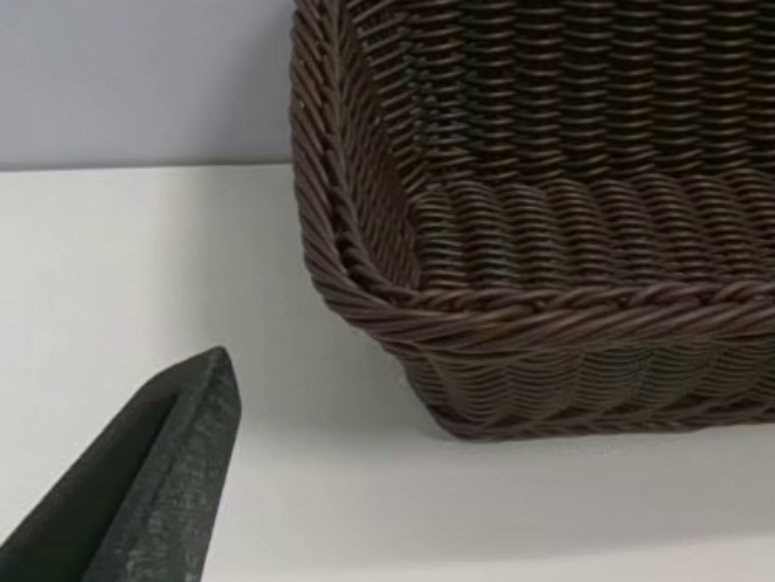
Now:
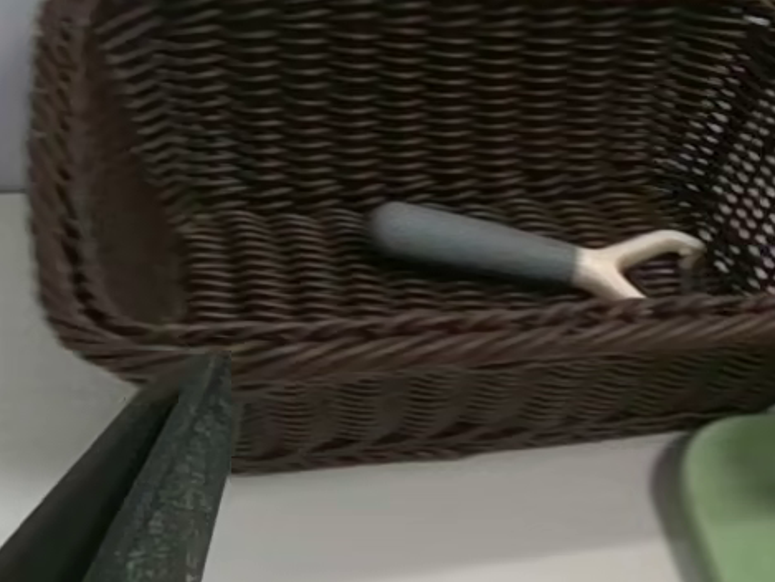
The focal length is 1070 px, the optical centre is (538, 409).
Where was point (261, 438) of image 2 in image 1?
[500, 405]
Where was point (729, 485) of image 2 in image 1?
out of view
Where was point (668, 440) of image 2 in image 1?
out of view
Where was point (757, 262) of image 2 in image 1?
out of view
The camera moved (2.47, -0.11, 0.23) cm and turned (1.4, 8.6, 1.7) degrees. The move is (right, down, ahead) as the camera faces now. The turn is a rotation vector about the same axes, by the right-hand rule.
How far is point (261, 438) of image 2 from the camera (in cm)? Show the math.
Same point in image 1: (500, 405)
Lens distortion: small
Without the rotation = (500, 405) rotated by (-1.4, -8.6, -1.7) degrees = (337, 435)
Disparity in x = 337 − 261 = 76 px
Pixels from centre = 337 − 538 = -201 px
Depth = (focal length × move right − pixels from centre × move ahead) / disparity = (1070 × 2.47 − (-201) × 0.23) / 76 = (2642.9 − (-46.23)) / 76 = 2689.13 / 76 = 35.4 cm
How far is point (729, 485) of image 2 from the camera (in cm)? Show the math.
Same point in image 1: out of view, so can't triangulate
Estimated depth ≈ 40.1 cm
